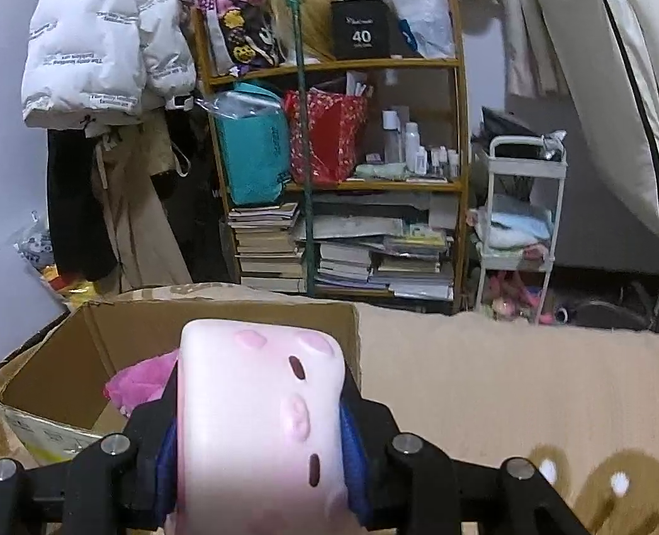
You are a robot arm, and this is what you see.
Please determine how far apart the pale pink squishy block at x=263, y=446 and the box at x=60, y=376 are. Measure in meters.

0.278 m.

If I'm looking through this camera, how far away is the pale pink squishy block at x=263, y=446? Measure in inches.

3.1 in.

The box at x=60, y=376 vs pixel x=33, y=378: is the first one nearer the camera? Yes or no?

No.

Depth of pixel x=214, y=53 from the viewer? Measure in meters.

0.903 m.

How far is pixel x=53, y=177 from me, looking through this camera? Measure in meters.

0.848 m.

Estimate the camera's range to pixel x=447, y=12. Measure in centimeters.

78.9 cm.

